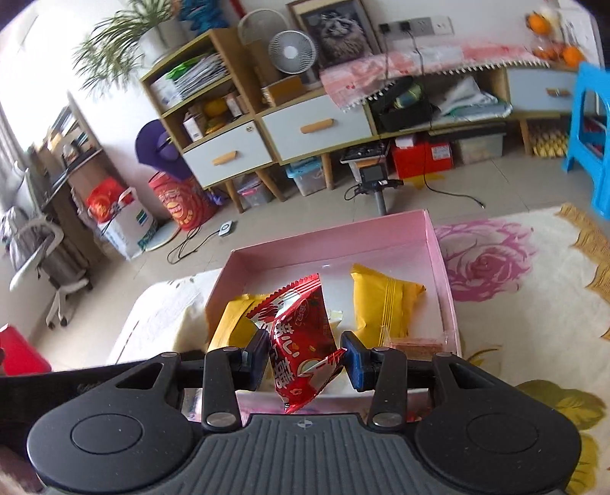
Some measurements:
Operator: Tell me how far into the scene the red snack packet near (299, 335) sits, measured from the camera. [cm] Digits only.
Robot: 13.3
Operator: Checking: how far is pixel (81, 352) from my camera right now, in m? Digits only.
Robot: 1.077
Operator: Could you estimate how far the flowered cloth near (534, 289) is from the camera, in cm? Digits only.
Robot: 20.6
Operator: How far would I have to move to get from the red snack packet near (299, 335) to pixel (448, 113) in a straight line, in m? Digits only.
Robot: 0.991
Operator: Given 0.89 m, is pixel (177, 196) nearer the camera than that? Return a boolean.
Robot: false
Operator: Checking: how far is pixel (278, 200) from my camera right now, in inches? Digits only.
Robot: 48.7
